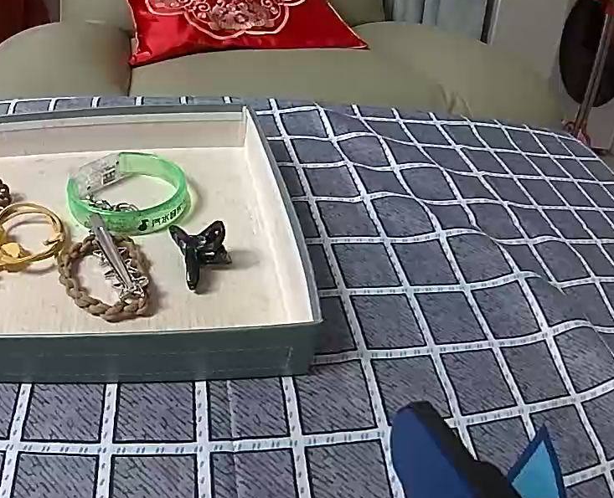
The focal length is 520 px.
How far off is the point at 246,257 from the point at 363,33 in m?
0.838

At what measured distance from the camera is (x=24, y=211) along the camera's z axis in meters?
0.272

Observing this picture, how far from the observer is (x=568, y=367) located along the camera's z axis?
0.848 ft

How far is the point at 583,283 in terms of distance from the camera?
32.1 cm

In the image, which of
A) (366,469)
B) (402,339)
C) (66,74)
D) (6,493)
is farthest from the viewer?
(66,74)

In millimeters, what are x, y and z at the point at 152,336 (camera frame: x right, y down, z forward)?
(-60, 35, 193)

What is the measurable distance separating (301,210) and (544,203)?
21.3cm

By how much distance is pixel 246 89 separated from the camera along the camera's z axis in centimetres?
70.1

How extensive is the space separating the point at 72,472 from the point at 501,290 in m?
0.252

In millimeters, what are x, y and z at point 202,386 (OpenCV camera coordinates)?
(-44, 60, 217)

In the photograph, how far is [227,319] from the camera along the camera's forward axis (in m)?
0.246

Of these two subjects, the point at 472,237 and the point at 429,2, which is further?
the point at 429,2

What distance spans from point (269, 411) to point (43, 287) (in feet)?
0.433

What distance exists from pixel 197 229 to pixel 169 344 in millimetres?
109

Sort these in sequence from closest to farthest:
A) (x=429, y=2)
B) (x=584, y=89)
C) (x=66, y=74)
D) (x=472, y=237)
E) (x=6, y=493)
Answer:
(x=6, y=493) < (x=472, y=237) < (x=66, y=74) < (x=429, y=2) < (x=584, y=89)

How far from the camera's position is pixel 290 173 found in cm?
36.1

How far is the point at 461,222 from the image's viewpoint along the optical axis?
34.7 cm

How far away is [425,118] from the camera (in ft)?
1.569

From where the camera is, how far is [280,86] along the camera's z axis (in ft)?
2.347

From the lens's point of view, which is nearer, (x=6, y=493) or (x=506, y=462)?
(x=6, y=493)

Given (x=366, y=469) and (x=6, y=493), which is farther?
(x=366, y=469)

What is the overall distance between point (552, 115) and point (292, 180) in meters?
0.644

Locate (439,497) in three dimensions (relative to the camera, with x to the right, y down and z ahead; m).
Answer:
(0.026, 0.043, 0.082)
